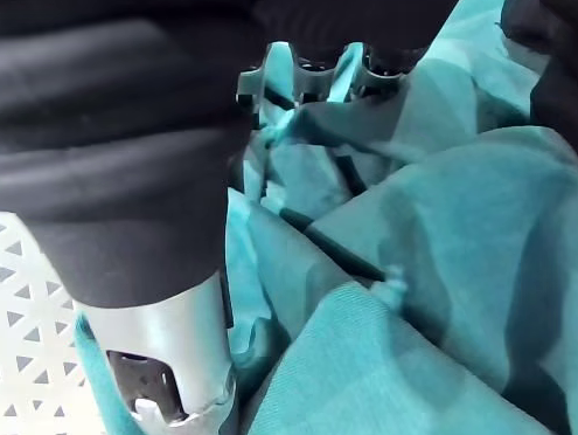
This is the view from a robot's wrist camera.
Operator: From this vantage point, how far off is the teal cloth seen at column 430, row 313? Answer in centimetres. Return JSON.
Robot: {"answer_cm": 9.9}
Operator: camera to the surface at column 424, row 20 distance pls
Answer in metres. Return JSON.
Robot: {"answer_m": 0.078}
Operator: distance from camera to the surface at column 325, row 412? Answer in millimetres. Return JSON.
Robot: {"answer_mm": 83}
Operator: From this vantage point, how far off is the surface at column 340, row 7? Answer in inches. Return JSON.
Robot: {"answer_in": 2.6}
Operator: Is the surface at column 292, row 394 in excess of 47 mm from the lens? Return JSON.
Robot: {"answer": true}
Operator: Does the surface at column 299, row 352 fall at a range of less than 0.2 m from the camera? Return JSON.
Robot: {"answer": true}
